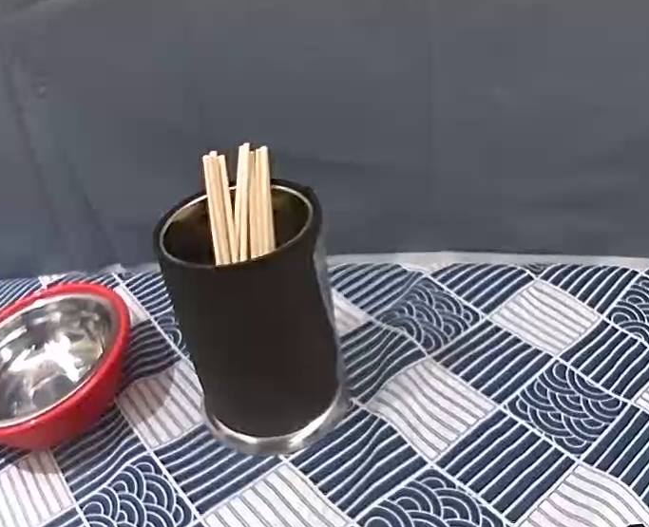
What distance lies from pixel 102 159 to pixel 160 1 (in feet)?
0.57

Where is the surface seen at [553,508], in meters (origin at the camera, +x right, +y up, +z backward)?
(0.152, -0.158, -0.341)

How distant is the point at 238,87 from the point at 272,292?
0.759 ft

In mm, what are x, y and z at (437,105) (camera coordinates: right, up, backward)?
(93, 136, -479)

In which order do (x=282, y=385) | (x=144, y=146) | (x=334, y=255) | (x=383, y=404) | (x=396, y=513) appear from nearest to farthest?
1. (x=396, y=513)
2. (x=282, y=385)
3. (x=383, y=404)
4. (x=144, y=146)
5. (x=334, y=255)

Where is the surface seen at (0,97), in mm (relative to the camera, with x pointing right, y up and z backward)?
(-327, 182, -515)

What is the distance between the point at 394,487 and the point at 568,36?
1.227 ft

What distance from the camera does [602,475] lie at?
351 millimetres

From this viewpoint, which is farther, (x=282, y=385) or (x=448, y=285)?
(x=448, y=285)

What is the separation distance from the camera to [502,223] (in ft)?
1.76

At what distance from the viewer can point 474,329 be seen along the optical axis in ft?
1.61

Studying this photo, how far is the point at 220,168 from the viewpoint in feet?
1.30

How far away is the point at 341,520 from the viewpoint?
353 mm

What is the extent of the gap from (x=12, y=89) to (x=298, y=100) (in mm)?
289

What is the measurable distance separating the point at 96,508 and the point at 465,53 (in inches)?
17.79

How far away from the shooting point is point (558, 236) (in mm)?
537

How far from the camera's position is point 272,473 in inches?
15.40

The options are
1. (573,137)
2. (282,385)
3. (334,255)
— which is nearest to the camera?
(282,385)

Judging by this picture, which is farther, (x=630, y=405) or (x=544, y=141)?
(x=544, y=141)

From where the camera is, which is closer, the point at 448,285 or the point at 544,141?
the point at 544,141

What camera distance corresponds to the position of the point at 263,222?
39.7 centimetres

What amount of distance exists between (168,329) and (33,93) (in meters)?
0.27

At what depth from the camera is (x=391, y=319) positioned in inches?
20.05
